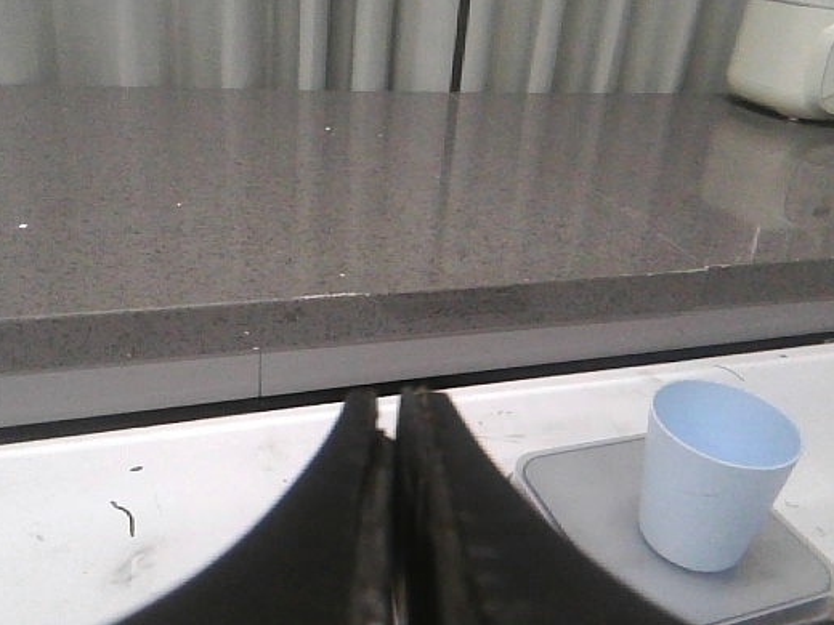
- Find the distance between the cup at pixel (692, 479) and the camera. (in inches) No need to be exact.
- 16 inches.
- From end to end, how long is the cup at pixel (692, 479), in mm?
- 102 millimeters.
